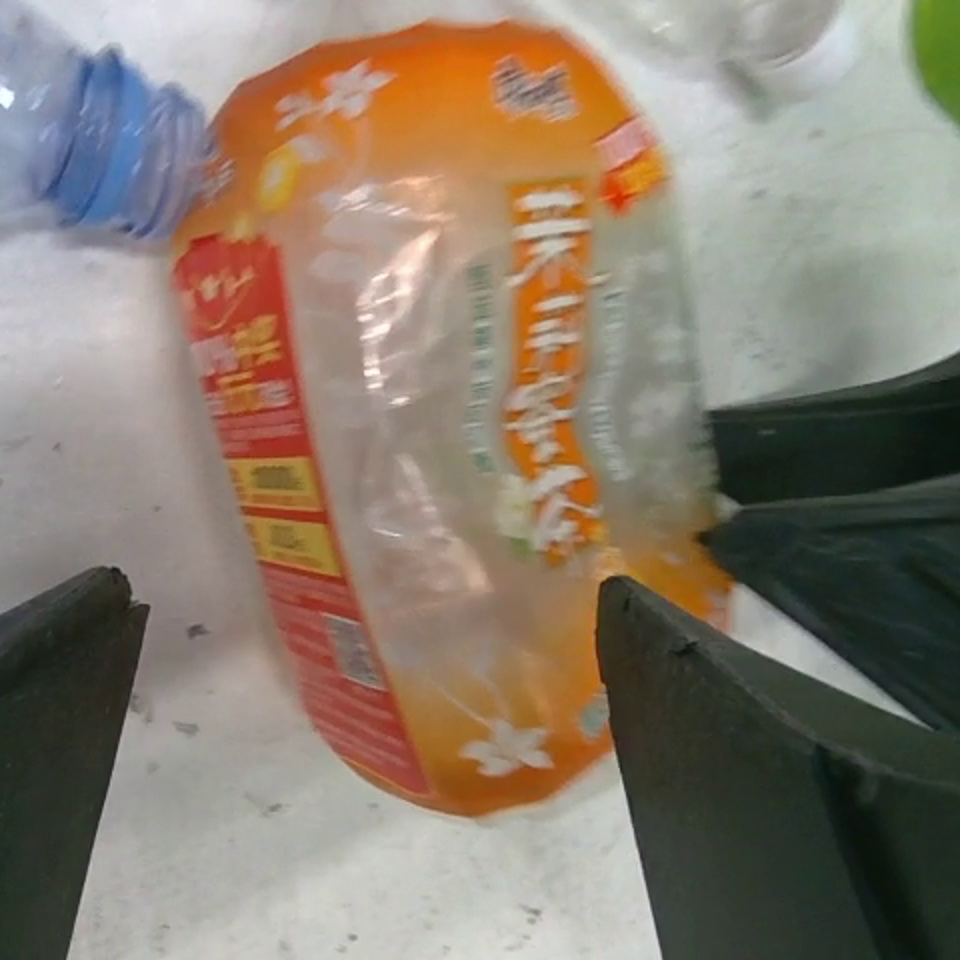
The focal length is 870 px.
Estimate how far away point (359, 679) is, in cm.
16.0
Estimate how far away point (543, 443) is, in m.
0.162
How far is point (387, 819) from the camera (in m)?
0.231
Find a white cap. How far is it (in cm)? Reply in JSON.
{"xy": [799, 59], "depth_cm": 25.6}
